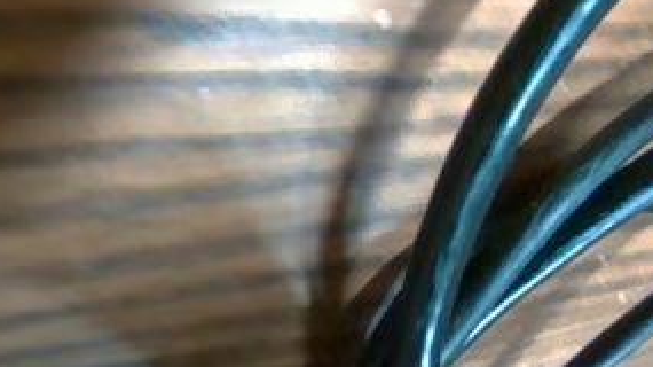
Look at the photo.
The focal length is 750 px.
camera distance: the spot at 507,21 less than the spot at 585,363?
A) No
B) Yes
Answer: B
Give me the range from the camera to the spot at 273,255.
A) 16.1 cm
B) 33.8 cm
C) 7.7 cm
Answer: C
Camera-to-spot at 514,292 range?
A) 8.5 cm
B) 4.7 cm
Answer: A
